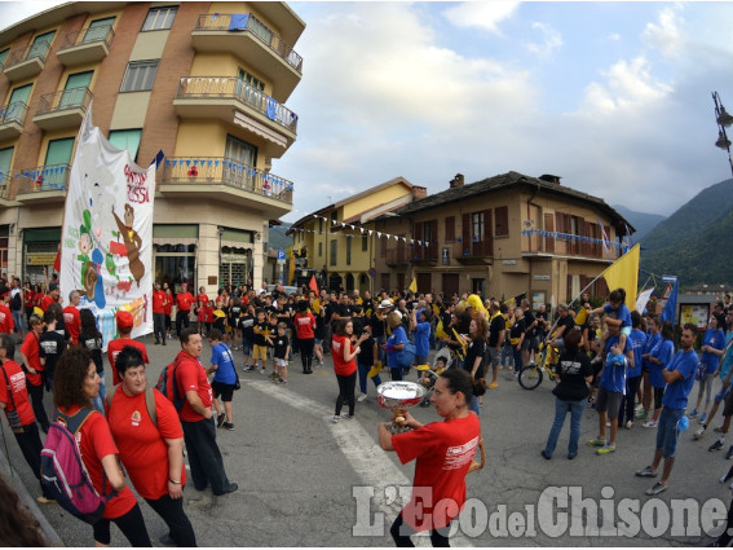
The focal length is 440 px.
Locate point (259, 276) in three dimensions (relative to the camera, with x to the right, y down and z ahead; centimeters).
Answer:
(-491, 6, 2036)

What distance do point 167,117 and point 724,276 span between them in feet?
149

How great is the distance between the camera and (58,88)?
782 inches

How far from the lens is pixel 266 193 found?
19.7 m

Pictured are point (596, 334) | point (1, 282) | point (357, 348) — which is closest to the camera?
point (357, 348)

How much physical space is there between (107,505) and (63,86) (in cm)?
2299

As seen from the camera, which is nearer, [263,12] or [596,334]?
[596,334]

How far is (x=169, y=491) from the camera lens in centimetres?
304

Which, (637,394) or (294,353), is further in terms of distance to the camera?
(294,353)

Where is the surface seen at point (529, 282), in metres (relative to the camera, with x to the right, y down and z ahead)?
(8.70, 0.42, 23.51)

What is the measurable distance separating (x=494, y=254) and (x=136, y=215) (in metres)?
20.1

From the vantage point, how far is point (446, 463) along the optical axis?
2.79 metres

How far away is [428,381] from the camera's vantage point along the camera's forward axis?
22.3 ft

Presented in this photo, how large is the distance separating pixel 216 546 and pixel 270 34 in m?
20.3

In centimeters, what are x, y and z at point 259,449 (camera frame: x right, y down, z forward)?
(-138, 226, 574)

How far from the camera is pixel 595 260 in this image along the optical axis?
26042 millimetres

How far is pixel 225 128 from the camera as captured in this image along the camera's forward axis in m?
18.2

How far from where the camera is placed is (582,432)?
21.9 feet

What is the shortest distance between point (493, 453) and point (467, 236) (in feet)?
70.2

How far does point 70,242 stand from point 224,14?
46.8 ft

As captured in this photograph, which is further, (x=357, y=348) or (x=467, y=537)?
(x=357, y=348)

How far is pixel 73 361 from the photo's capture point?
2.95 meters

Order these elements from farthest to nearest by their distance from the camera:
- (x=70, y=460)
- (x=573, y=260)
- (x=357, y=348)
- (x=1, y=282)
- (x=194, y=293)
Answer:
(x=573, y=260) → (x=194, y=293) → (x=1, y=282) → (x=357, y=348) → (x=70, y=460)
